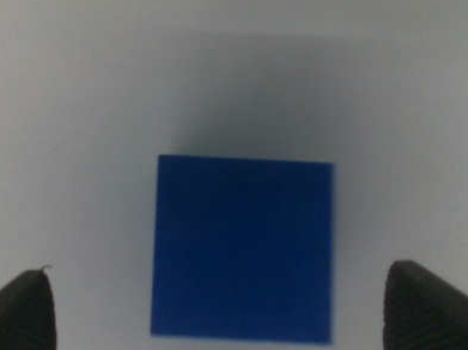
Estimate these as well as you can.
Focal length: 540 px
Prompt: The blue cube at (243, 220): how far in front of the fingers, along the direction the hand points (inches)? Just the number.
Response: 1.8

